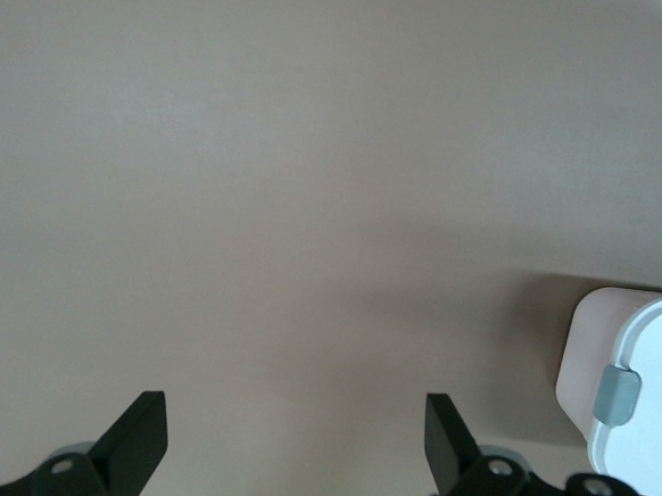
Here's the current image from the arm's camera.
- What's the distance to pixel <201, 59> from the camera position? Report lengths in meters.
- about 0.563 meters
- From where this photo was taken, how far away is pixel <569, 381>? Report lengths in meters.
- about 0.592 meters
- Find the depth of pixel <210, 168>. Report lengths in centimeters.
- about 58.7 centimeters
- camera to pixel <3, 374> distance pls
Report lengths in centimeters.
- about 63.4 centimeters
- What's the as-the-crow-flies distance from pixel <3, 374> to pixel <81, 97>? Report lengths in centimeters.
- about 42.0 centimeters
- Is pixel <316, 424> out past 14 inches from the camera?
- yep
